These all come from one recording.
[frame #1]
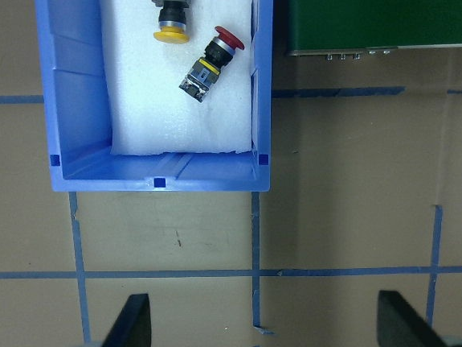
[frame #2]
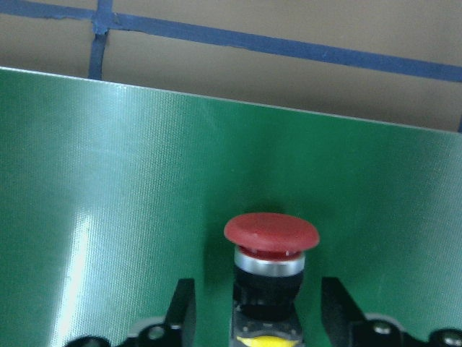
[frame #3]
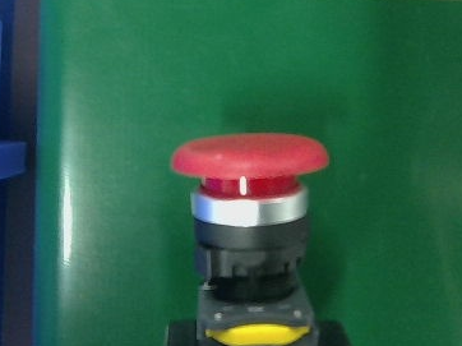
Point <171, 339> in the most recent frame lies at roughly 144 millimetres from the camera.
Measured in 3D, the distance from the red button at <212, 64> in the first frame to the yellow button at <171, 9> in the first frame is 71 millimetres.
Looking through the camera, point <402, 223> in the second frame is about 161 millimetres away.
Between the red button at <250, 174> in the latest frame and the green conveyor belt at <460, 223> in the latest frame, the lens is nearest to the red button.
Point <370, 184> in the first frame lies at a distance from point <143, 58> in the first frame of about 326 millimetres.
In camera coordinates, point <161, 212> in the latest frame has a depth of 197 millimetres.
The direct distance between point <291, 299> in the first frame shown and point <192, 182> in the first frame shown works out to 282 millimetres.
